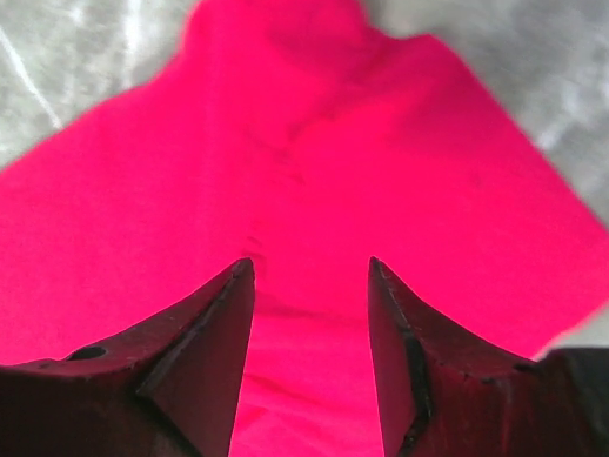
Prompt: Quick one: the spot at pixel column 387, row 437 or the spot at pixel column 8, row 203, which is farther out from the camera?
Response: The spot at pixel column 8, row 203

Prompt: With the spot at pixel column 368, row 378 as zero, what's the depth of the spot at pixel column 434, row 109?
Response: Roughly -2.4 inches

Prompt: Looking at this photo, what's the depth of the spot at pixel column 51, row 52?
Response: Roughly 8.7 inches

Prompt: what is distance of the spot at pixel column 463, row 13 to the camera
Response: Roughly 7.0 inches

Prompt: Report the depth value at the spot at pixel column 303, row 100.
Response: Roughly 7.9 inches

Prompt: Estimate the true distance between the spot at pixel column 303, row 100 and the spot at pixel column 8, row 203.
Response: Roughly 7.0 inches

